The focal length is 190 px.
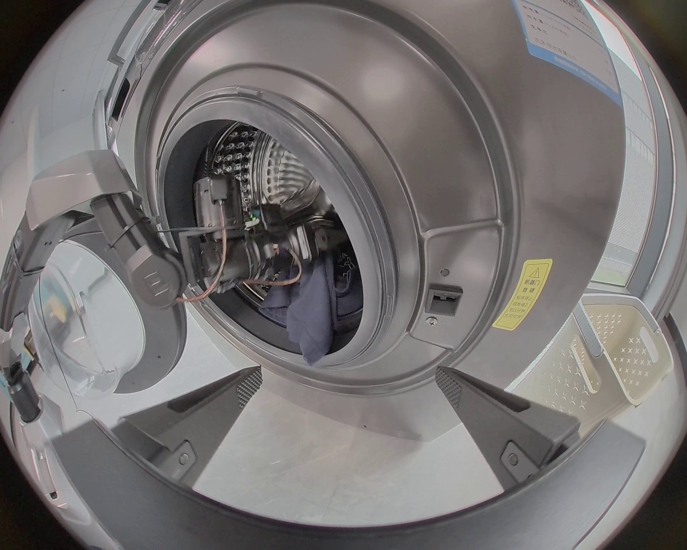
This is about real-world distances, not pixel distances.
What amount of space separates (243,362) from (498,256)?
0.517m

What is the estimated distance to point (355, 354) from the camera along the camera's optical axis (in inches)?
7.19

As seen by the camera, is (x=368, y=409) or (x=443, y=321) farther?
(x=368, y=409)

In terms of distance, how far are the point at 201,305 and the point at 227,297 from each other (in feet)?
0.274

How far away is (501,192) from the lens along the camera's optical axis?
0.220 feet

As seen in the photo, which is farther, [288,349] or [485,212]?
[288,349]

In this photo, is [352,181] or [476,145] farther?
[352,181]

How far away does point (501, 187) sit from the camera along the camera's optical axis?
66 mm

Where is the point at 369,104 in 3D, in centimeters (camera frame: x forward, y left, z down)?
(7.0, -1.2, -8.3)

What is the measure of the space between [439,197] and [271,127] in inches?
4.03

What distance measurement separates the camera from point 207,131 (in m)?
0.137

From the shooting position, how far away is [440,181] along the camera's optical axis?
0.080 meters

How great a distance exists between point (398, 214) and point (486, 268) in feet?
0.195

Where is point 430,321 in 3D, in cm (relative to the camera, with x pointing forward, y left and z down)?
(12.9, -6.4, 3.4)

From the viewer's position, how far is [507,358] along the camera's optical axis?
0.113 m

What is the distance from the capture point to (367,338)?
15.9 cm

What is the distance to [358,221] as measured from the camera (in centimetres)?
10.4
